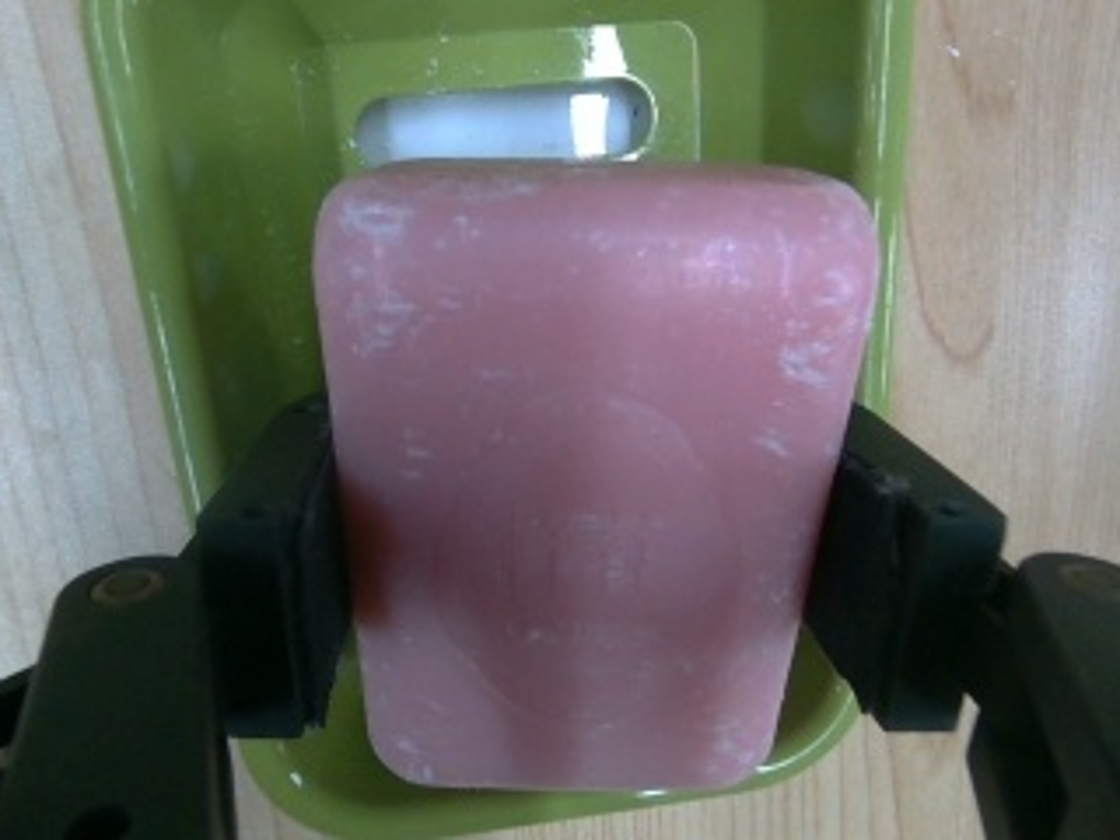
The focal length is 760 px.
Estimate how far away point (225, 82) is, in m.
0.09
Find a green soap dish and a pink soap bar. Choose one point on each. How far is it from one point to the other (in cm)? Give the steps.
Green soap dish: pixel (239, 78), depth ≈ 9.5 cm
Pink soap bar: pixel (593, 323), depth ≈ 5.9 cm
Offset across the image ≈ 5.4 cm
Depth offset = 9.5 - 5.9 = 3.6 cm
Straight-line distance = √(offset across the image² + depth offset²) = √(5.4² + 3.6²) = 6.5 cm
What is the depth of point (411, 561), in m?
0.07
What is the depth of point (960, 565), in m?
0.06
